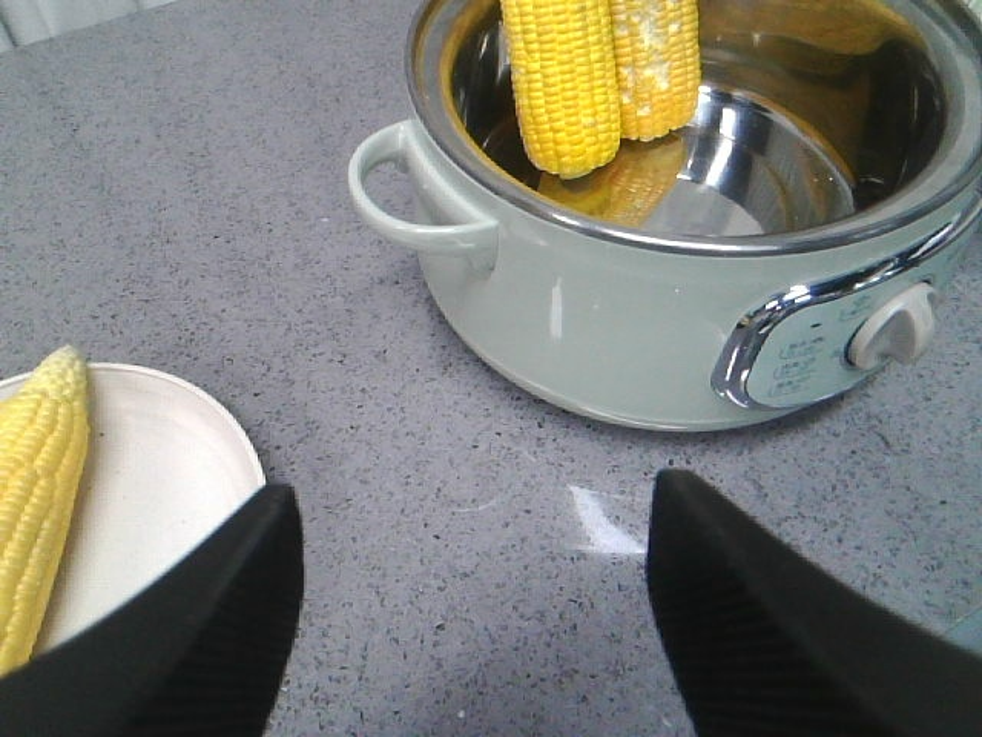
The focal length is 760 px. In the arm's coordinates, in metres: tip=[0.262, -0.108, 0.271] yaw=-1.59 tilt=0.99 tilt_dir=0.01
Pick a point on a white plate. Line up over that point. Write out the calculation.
White plate: pixel (172, 464)
Spot straight below the gripper: (485, 733)
Gap right in the picture ≈ -0.140 m
Gap up in the picture ≈ 0.109 m
Picture right, in the arm's axes = (cos(yaw), sin(yaw)) = (cos(-1.59), sin(-1.59)) = (-0.019, -1.000)
Picture up, in the arm's axes = (-sin(yaw), cos(yaw)) = (1.000, -0.019)
Move = gap right × picture right + gap up × picture up = -0.140 × (-0.019, -1.000) + 0.109 × (1.000, -0.019) = (0.112, 0.138) m
Target = tip + move = (0.262, -0.108) + (0.112, 0.138) = (0.374, 0.030) m
Distance to move = √(0.112² + 0.138²) = 0.178 m
Lined up to begin with (within 0.02 m)? 0.178 ≥ 0.02, so no
